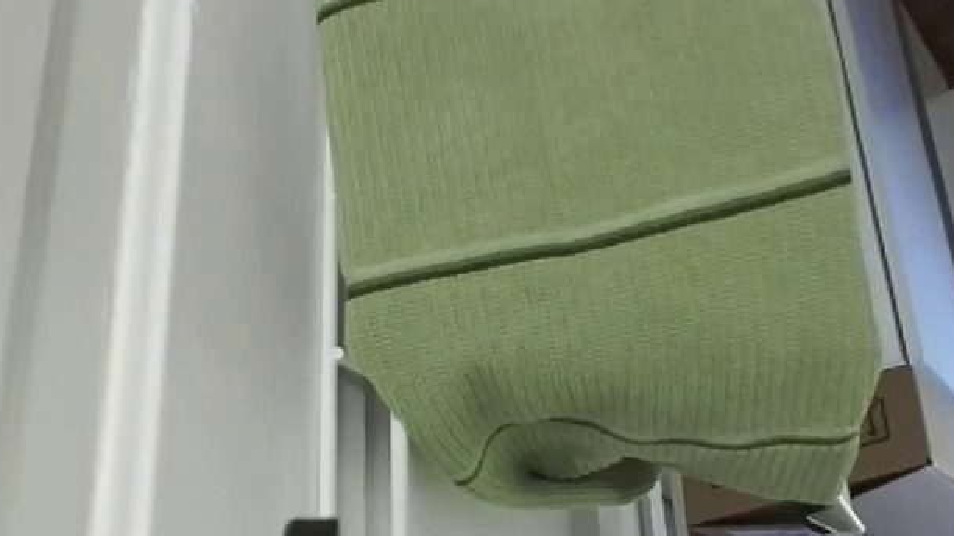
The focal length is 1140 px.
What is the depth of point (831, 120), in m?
0.34
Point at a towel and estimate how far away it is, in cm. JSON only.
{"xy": [608, 327], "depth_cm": 35.2}
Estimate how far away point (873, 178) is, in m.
1.35
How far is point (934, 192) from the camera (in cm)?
162.5
